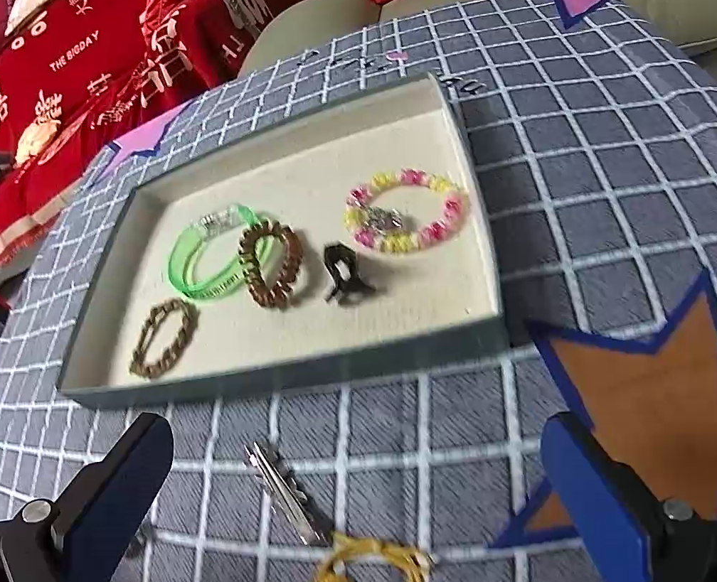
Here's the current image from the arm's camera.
How far away does the spot at pixel (24, 98) sit from the point where this was shot? (Unit: cm)

140.8 centimeters

How far away does the spot at pixel (511, 137) sit from the point where this was shot? (Unit: cm)

26.8 centimeters

How far away does the spot at pixel (390, 472) sit from the point where this was shot? (Unit: cm)

18.1 centimeters

How far away does the spot at pixel (238, 284) sit from the point where this was shot? (Unit: cm)

27.7 centimeters

How far away does the spot at pixel (329, 115) sit from the point where this was shot? (Unit: cm)

31.6 centimeters

